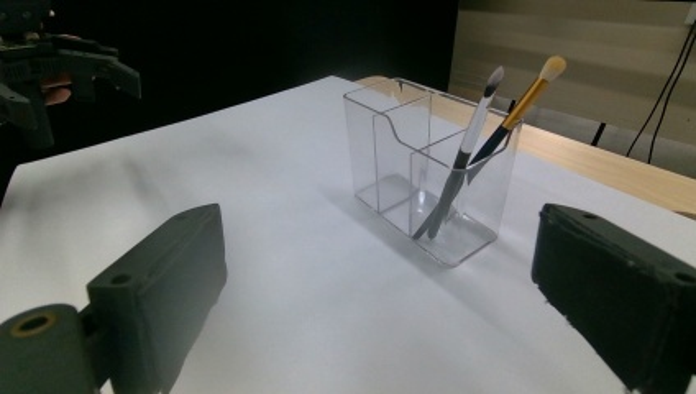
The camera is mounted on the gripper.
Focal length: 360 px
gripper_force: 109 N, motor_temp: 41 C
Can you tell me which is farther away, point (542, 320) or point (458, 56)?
point (458, 56)
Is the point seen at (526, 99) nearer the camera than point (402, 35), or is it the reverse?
point seen at (526, 99)
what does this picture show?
A wrist camera view of a clear compartmented holder with two brushes in it, between two dark gripper fingers.
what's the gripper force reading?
The gripper force is 109 N.
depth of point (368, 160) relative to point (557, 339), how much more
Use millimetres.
88
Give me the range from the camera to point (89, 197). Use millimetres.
393
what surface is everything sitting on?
a white tabletop
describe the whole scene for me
Two brushes lean in a clear plastic holder with dividers, which stands on a white surface. Dark gripper fingers show at the left and right edges, and part of another dark gripper is at the top left. Behind the table there's a black area, a strip of light wood and some dark cables.
